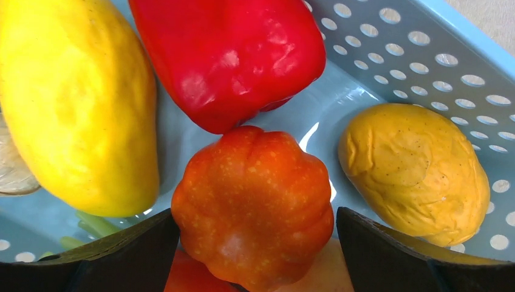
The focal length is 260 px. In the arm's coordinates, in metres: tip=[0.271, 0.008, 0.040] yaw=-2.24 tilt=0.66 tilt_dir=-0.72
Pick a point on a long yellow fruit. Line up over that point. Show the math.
Long yellow fruit: pixel (79, 103)
Going straight down, the gripper lands at: (257, 214)
Offset right in the image ≈ -0.076 m
Offset up in the image ≈ 0.057 m
Image right, in the arm's axes = (cos(yaw), sin(yaw)) = (cos(-2.24), sin(-2.24)) = (-0.620, -0.784)
Image up, in the arm's axes = (-sin(yaw), cos(yaw)) = (0.784, -0.620)
Move = offset right × image right + offset up × image up = -0.076 × (-0.620, -0.784) + 0.057 × (0.784, -0.620) = (0.092, 0.024) m
Goal = tip + move = (0.271, 0.008) + (0.092, 0.024) = (0.363, 0.032) m
Distance to move = √(0.092² + 0.024²) = 0.095 m
Already lined up (within 0.02 m)? 0.095 ≥ 0.02, so no
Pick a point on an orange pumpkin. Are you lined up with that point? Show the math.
Orange pumpkin: pixel (255, 204)
Going straight down, the gripper lands at: (257, 214)
Offset right in the image ≈ -0.002 m
Offset up in the image ≈ 0.017 m
Image right, in the arm's axes = (cos(yaw), sin(yaw)) = (cos(-2.24), sin(-2.24)) = (-0.620, -0.784)
Image up, in the arm's axes = (-sin(yaw), cos(yaw)) = (0.784, -0.620)
Move = offset right × image right + offset up × image up = -0.002 × (-0.620, -0.784) + 0.017 × (0.784, -0.620) = (0.015, -0.009) m
Goal = tip + move = (0.271, 0.008) + (0.015, -0.009) = (0.286, -0.001) m
Distance to move = √(0.015² + (-0.009)²) = 0.017 m
Lined up (within 0.02 m)? 0.017 < 0.02, so yes
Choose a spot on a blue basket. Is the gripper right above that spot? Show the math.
Blue basket: pixel (425, 55)
Going straight down, the gripper lands at: (257, 214)
Offset right in the image ≈ 0.070 m
Offset up in the image ≈ 0.077 m
Image right, in the arm's axes = (cos(yaw), sin(yaw)) = (cos(-2.24), sin(-2.24)) = (-0.620, -0.784)
Image up, in the arm's axes = (-sin(yaw), cos(yaw)) = (0.784, -0.620)
Move = offset right × image right + offset up × image up = 0.070 × (-0.620, -0.784) + 0.077 × (0.784, -0.620) = (0.017, -0.103) m
Goal = tip + move = (0.271, 0.008) + (0.017, -0.103) = (0.288, -0.095) m
Distance to move = √(0.017² + (-0.103)²) = 0.104 m
Lined up (within 0.02 m)? 0.104 ≥ 0.02, so no
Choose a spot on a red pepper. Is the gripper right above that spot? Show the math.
Red pepper: pixel (228, 55)
Going straight down, the gripper lands at: (257, 214)
Offset right in the image ≈ -0.012 m
Offset up in the image ≈ 0.075 m
Image right, in the arm's axes = (cos(yaw), sin(yaw)) = (cos(-2.24), sin(-2.24)) = (-0.620, -0.784)
Image up, in the arm's axes = (-sin(yaw), cos(yaw)) = (0.784, -0.620)
Move = offset right × image right + offset up × image up = -0.012 × (-0.620, -0.784) + 0.075 × (0.784, -0.620) = (0.066, -0.037) m
Goal = tip + move = (0.271, 0.008) + (0.066, -0.037) = (0.337, -0.029) m
Distance to move = √(0.066² + (-0.037)²) = 0.076 m
Lined up (within 0.02 m)? 0.076 ≥ 0.02, so no
